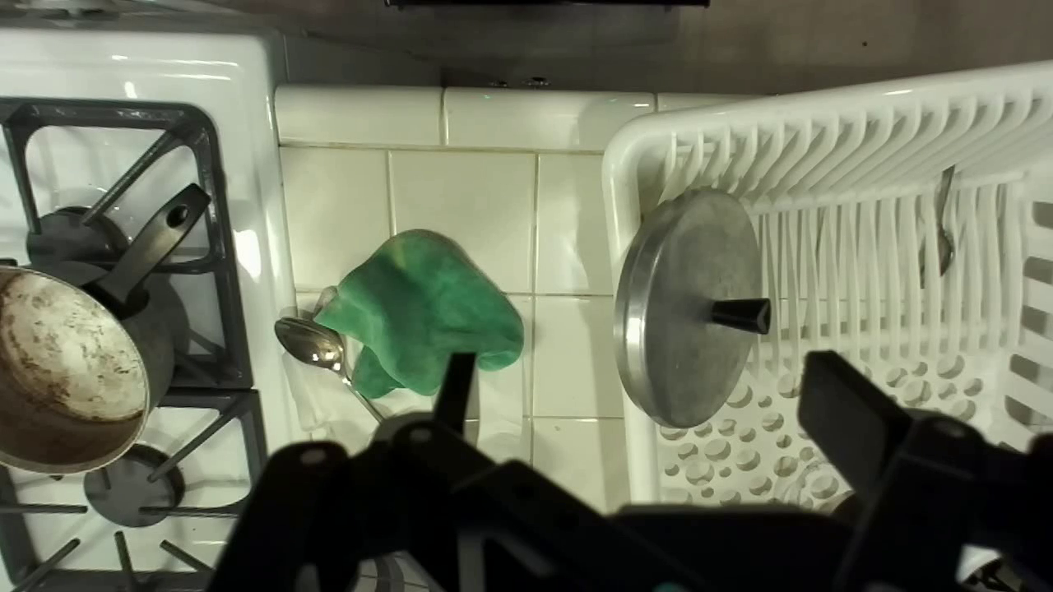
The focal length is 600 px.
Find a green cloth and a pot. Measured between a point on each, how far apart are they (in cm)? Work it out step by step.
Green cloth: at (428, 308), depth ≈ 47.4 cm
Pot: at (74, 353), depth ≈ 50.2 cm
Gap in the image plane ≈ 30.1 cm
Depth gap = 50.2 − 47.4 = 2.8 cm
Straight-line distance = √(gap in the image plane² + depth gap²) = √(30.1² + 2.8²) = 30.2 cm
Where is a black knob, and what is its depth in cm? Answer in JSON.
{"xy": [744, 315], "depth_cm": 36.6}
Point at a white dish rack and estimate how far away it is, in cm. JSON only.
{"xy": [823, 99], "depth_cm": 33.2}
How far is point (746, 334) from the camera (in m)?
0.405
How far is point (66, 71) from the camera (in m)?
0.434
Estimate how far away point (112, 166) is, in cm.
45.3
